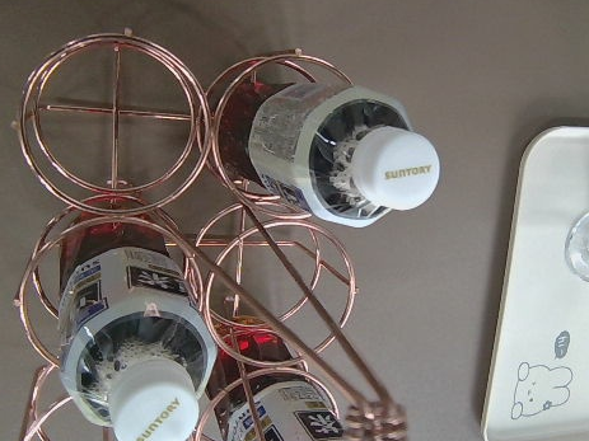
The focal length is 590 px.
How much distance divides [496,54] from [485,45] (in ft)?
0.041

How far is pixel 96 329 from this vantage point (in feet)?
0.844

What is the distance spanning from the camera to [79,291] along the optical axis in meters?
0.290

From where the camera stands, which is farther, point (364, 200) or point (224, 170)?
point (224, 170)

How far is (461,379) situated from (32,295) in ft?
1.166

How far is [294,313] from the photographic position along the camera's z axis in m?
0.465

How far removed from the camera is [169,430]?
23.0cm

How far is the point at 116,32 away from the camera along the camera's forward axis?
15.07 inches

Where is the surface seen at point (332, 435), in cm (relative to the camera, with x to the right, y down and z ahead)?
(2.1, 11.5, 31.9)

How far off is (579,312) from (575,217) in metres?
0.093

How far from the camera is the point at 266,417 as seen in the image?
0.342 meters

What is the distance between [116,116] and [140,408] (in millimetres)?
226

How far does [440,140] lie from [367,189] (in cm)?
23.1

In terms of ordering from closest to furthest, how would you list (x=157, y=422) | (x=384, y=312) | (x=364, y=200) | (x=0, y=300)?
(x=157, y=422), (x=364, y=200), (x=0, y=300), (x=384, y=312)

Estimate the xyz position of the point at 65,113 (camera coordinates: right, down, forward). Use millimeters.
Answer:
(-147, -69, 389)

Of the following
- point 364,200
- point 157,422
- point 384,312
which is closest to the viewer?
point 157,422

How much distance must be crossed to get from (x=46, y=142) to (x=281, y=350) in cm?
20.7

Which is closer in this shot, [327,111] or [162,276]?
[327,111]

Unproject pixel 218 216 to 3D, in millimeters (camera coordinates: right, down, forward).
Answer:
(-55, -3, 428)

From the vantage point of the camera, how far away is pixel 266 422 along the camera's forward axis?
13.31 inches

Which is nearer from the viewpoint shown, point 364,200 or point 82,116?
point 364,200

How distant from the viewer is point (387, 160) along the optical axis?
239mm

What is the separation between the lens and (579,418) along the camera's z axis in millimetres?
569
